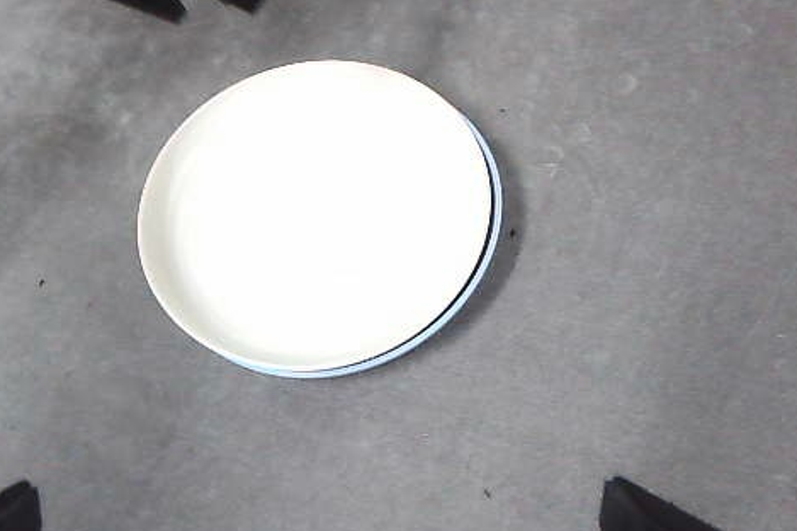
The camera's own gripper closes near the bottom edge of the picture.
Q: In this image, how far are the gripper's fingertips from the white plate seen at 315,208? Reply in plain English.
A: The fingertips are 35.4 cm from the white plate seen at 315,208.
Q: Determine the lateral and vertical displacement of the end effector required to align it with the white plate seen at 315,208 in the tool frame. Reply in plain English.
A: To line the gripper up with the white plate seen at 315,208 in its own frame, it should move 0.3 cm left and 3.2 cm down.
